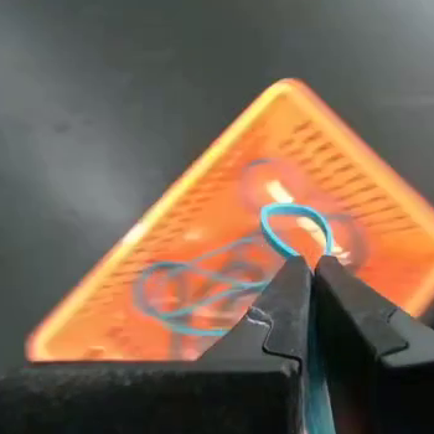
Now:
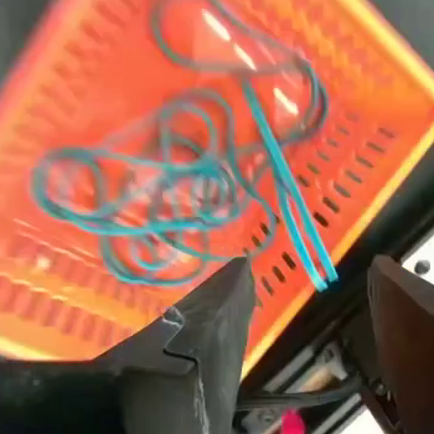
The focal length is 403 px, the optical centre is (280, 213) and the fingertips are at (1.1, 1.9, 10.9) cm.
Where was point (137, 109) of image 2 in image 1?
[220, 241]
